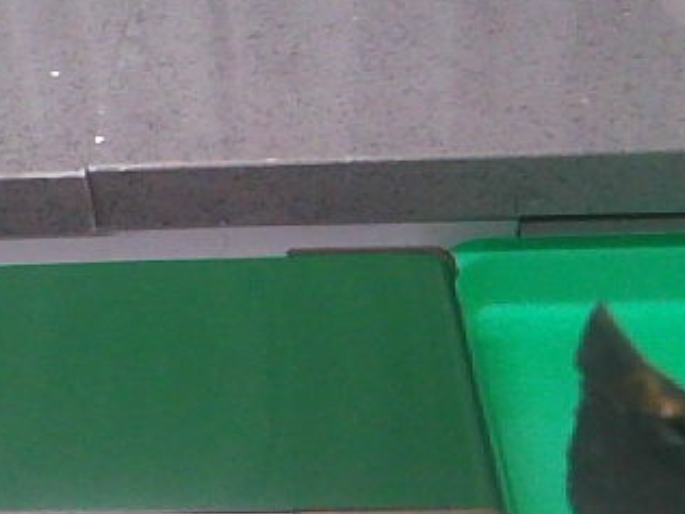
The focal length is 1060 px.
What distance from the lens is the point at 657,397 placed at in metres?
0.10

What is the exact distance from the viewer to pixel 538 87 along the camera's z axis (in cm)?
60.1

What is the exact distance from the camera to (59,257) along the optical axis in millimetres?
571

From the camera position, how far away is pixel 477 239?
0.59m

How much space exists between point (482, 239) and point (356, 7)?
7.52 inches

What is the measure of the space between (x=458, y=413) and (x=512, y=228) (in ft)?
0.56

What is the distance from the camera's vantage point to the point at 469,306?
1.948 ft

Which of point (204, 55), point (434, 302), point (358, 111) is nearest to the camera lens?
point (434, 302)

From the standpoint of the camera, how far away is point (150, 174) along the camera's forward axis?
54.4 cm

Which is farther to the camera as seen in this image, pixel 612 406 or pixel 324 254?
pixel 324 254

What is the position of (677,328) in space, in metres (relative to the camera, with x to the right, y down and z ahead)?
(0.170, 0.035, 0.586)

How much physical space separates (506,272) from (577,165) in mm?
71

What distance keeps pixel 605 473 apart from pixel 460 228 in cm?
47.5

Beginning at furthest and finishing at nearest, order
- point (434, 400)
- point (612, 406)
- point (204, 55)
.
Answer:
point (204, 55) > point (434, 400) > point (612, 406)

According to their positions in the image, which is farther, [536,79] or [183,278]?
[536,79]

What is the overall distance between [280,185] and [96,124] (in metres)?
0.11

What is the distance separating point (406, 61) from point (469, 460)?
0.28 m

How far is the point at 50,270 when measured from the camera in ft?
1.67

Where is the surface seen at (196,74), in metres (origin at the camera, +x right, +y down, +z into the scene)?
(-0.086, -0.107, 0.621)

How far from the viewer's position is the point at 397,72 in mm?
618

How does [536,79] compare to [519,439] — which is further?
[536,79]

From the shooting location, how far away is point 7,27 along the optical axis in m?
0.68

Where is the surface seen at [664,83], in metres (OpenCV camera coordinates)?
(0.172, -0.095, 0.600)
